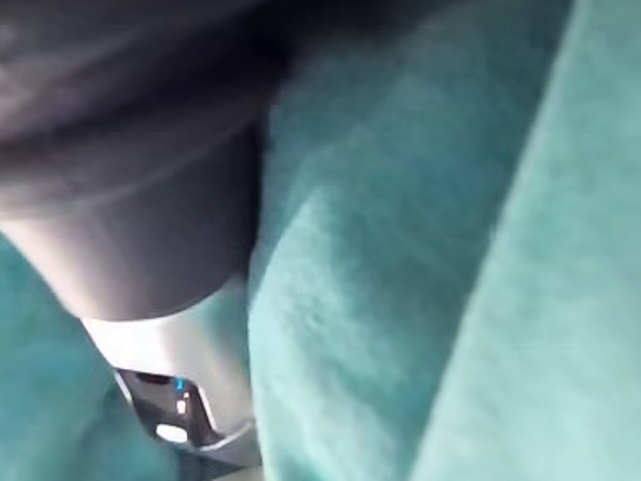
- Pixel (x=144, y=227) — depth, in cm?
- Around 6.5 centimeters
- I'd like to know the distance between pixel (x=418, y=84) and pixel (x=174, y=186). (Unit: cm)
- Around 3.2 centimeters
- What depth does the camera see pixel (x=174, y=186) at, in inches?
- Around 2.5 inches
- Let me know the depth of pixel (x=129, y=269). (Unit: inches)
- Around 2.7 inches
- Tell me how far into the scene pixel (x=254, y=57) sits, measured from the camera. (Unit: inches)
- Around 2.3 inches
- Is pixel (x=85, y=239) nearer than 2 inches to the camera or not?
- No
